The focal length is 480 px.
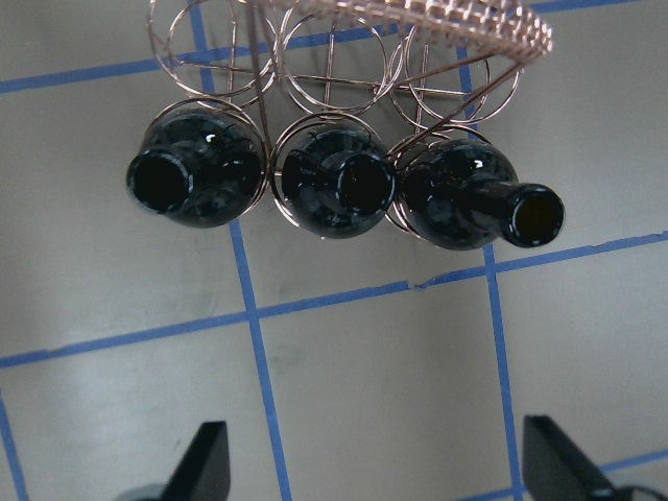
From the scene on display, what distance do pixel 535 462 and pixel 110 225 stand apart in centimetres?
40.6

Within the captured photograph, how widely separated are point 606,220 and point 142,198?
0.45m

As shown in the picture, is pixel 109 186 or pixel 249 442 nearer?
pixel 109 186

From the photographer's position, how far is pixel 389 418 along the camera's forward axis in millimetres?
484

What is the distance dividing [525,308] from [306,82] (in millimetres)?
306

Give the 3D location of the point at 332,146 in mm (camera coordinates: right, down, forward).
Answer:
(-5, -59, 280)

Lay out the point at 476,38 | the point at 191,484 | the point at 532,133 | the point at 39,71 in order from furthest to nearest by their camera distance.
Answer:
the point at 532,133
the point at 39,71
the point at 476,38
the point at 191,484

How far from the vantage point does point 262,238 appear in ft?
1.48

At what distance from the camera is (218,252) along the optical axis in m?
0.45

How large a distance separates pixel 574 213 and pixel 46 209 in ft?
1.63

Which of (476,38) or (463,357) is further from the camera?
(463,357)

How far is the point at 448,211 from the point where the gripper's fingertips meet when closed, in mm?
158

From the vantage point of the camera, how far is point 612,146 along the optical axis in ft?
1.56

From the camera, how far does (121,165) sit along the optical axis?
430 millimetres

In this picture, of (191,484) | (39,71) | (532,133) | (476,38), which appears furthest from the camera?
(532,133)

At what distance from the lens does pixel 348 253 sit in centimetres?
46.0

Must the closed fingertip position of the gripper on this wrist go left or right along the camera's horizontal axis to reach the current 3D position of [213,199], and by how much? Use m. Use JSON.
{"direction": "left", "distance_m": 0.083}

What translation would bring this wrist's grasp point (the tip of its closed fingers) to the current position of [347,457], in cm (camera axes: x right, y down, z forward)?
(-0.4, 15.1, 32.4)

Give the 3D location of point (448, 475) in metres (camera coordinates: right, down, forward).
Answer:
(0.112, 0.236, 0.498)

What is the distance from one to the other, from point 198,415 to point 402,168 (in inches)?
12.08

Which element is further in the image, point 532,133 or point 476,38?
point 532,133

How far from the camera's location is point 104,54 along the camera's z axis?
1.370ft

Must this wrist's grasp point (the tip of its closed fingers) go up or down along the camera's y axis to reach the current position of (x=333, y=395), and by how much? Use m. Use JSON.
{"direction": "down", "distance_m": 0.085}

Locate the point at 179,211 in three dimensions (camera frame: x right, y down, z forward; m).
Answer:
(-0.066, -0.015, 0.198)

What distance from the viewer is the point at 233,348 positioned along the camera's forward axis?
0.46 metres

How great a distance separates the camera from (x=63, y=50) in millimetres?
414

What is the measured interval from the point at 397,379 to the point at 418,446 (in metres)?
0.07
